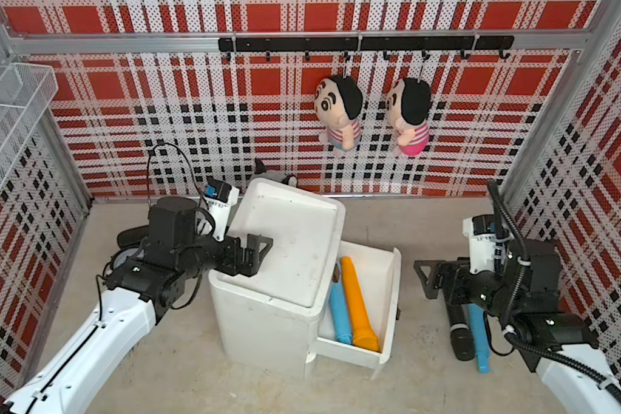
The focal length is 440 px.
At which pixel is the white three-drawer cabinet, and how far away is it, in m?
(272, 318), 0.732 m
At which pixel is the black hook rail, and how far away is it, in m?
(346, 45), 0.903 m
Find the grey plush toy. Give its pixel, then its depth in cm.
(261, 171), 100.0 cm
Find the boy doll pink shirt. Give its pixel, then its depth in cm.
(409, 101), 94.8 cm
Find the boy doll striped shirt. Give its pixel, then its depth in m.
(339, 99), 0.927 m
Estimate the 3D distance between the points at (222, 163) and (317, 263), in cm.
53.7
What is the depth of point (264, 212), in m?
0.883
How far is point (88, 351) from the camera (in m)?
0.479
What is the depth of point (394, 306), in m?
0.854
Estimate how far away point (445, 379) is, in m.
0.912
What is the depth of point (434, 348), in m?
0.957
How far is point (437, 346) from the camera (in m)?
0.958
